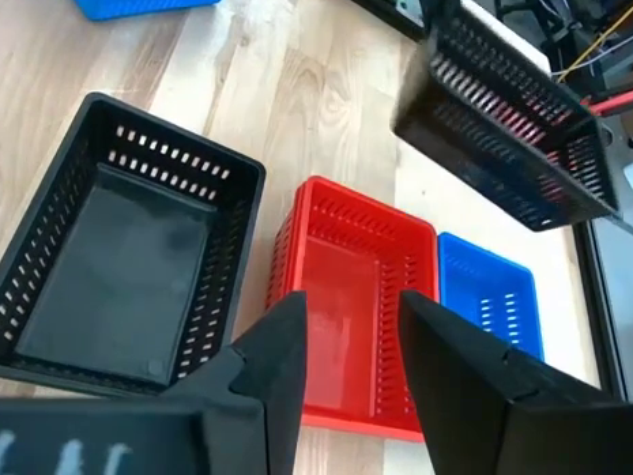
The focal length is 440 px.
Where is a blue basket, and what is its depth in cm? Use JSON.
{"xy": [488, 285], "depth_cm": 39.9}
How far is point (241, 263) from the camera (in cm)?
25.2
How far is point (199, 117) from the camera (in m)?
0.348
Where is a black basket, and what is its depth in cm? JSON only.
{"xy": [104, 317], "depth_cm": 25.4}
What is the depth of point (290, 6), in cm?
45.6
